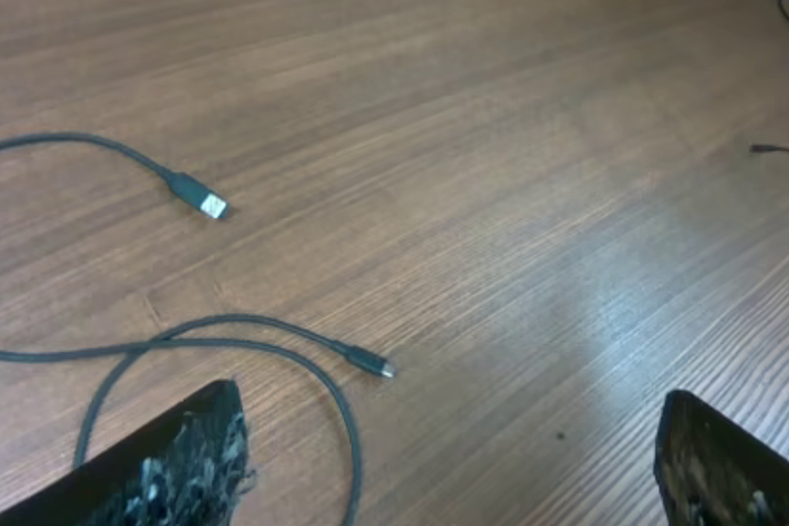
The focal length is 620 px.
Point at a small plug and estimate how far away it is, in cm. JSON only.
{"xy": [188, 188], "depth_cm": 38.4}
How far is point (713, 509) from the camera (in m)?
0.077
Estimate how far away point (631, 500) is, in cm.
39.9
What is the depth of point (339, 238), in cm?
41.5
